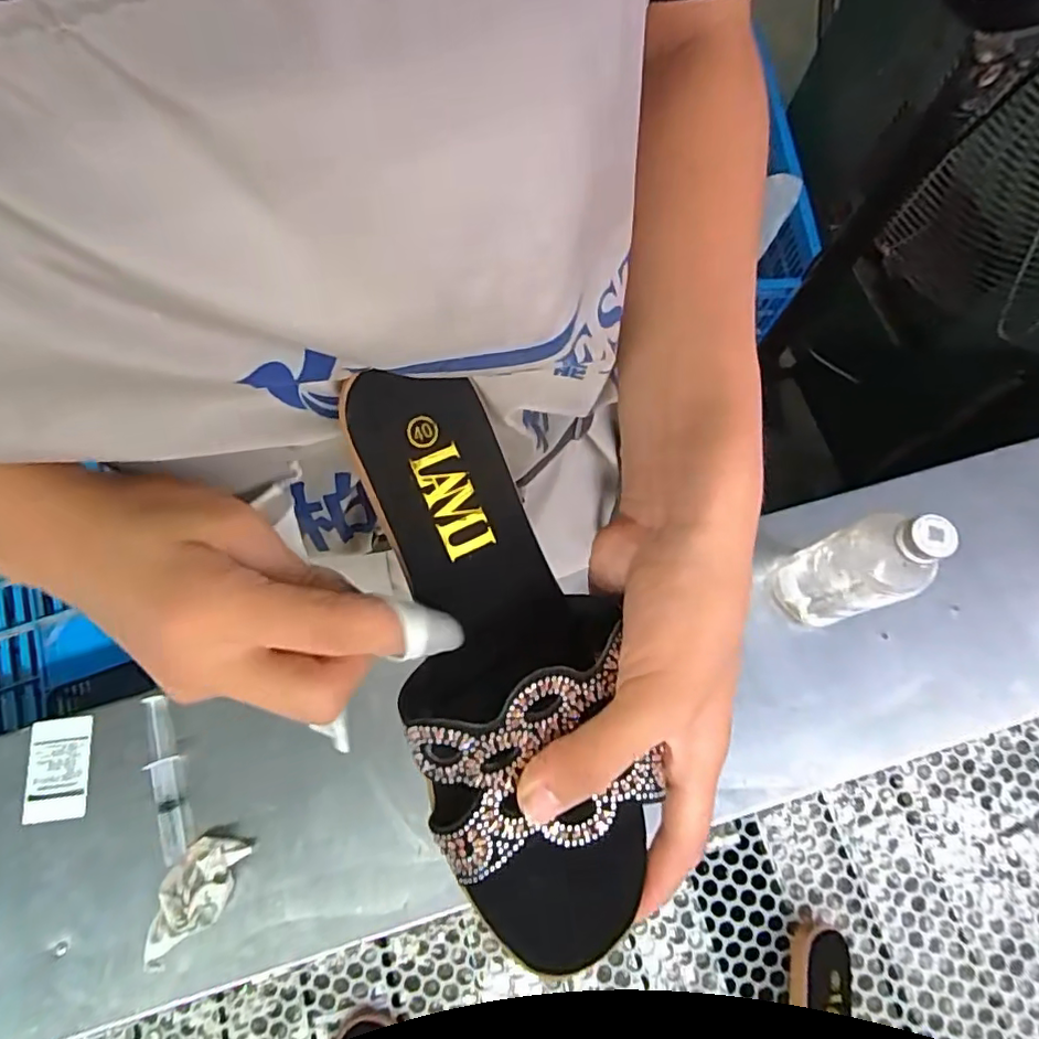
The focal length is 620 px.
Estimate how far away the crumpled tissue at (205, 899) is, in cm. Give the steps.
Opposite edges: (220, 829), (155, 968)
Real span ≈ 12.0 cm
Apparent span = √((220 - 155)² + (968 - 829)²) = 153 px
Depth = focal length × real span / apparent span = 620 × 12.0 / 153 = 48.6 cm
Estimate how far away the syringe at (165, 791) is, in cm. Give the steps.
Opposite edges: (149, 696), (183, 853)
Real span ≈ 13.4 cm
Apparent span = √((183 - 149)² + (853 - 696)²) = 161 px
Depth = focal length × real span / apparent span = 620 × 13.4 / 161 = 51.6 cm
